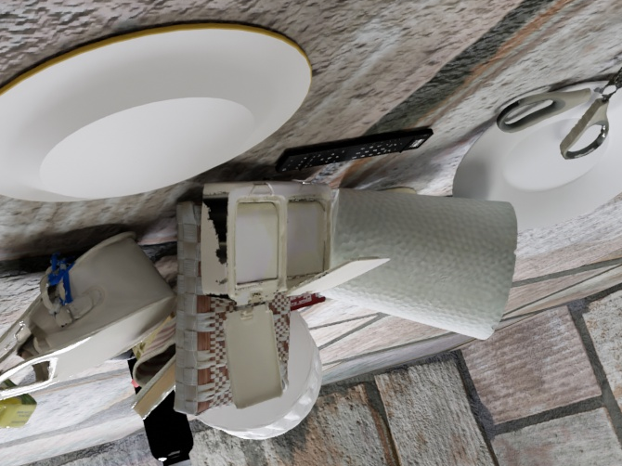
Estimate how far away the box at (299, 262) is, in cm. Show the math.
Edge pixels: (249, 181), (249, 406)
True size ~ 18.3 cm
Apparent size = 406 - 181 = 225 px
Focal length ~ 850 px
Distance = focal length * true size / apparent size = 850 * 18.3 / 225 = 69.1 cm
